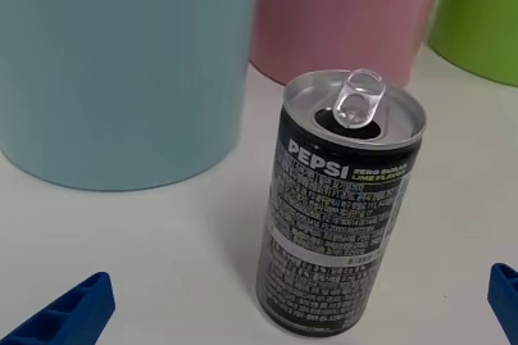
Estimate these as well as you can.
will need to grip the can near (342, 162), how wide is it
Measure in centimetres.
About 5 centimetres.

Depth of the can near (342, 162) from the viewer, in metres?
About 0.17 metres.

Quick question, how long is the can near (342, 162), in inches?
About 4 inches.

